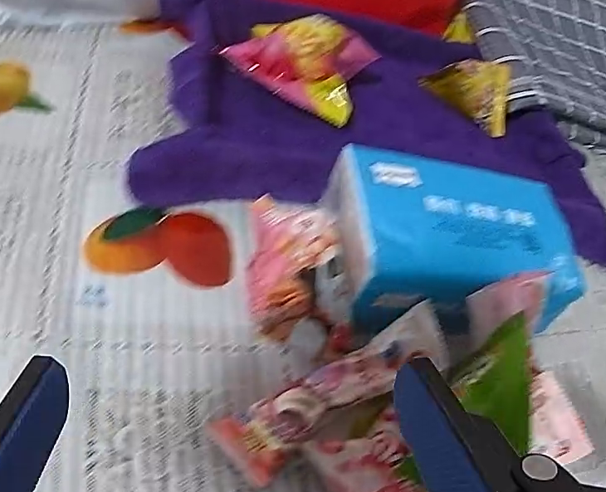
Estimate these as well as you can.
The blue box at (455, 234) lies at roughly 10 in from the camera.
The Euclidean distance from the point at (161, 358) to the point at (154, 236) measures 3 in.
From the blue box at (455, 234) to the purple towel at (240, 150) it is 5 in.
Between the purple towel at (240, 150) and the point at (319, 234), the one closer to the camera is the point at (319, 234).
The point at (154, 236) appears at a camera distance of 11 in.
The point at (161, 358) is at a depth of 9 in.
